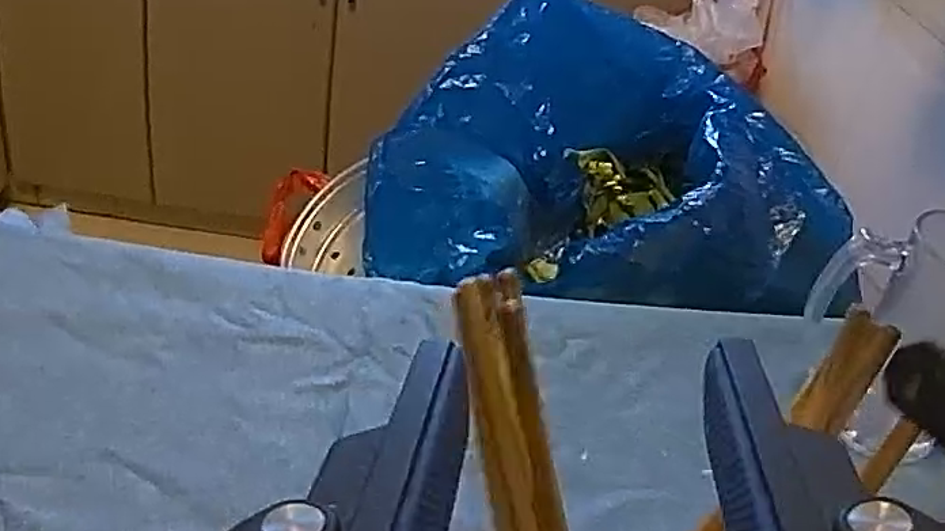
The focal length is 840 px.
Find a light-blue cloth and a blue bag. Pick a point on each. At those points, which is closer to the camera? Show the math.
Light-blue cloth: at (106, 404), depth ≈ 38.9 cm
Blue bag: at (475, 182), depth ≈ 76.4 cm
Depths: 38.9 < 76.4
Answer: light-blue cloth
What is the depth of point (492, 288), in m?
0.23
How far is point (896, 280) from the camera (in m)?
0.47
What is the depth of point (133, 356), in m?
0.42
